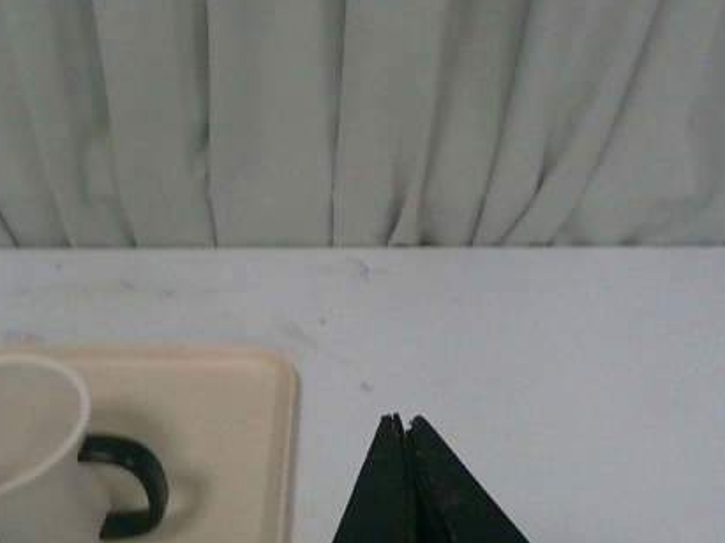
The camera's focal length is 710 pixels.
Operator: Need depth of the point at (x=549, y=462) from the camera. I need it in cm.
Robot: 42.5 centimetres
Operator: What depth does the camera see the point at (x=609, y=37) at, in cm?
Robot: 49.1 centimetres
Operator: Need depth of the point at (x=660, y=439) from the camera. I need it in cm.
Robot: 44.4 centimetres
